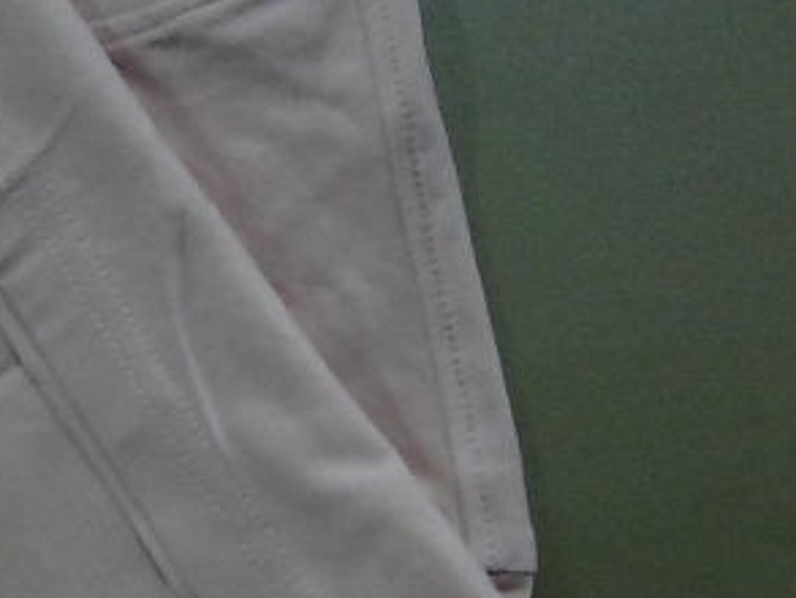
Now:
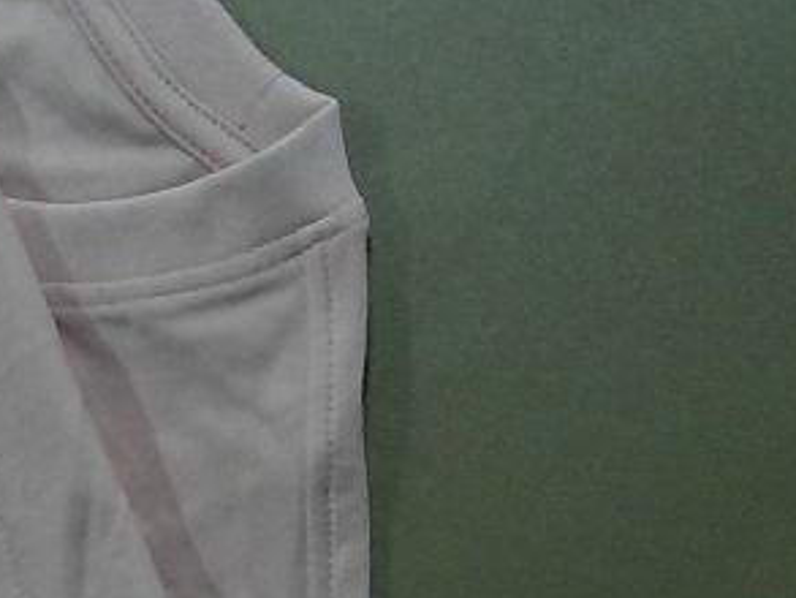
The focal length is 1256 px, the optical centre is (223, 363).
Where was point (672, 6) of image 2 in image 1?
out of view
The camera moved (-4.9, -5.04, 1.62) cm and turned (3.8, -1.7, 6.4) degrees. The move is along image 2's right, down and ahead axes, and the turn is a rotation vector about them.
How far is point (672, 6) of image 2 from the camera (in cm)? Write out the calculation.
In image 1: out of view, so can't triangulate
Estimated depth ≈ 23.2 cm
